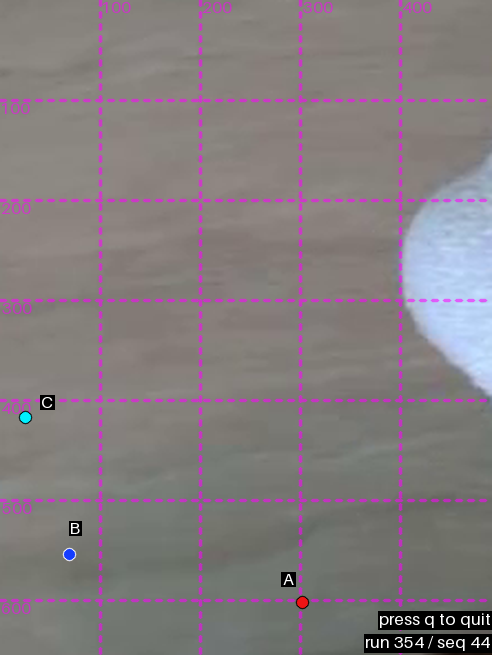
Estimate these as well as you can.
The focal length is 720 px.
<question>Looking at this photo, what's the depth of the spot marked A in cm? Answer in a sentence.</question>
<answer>In camera coordinates, the spot marked A has a depth of 41.3 centimetres.</answer>
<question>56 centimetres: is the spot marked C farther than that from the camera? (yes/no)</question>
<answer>no</answer>
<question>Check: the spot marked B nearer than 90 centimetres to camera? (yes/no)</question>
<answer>yes</answer>
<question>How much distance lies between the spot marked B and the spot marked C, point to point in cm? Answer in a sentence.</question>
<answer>The distance separating the spot marked B and the spot marked C is roughly 7.8 centimetres.</answer>
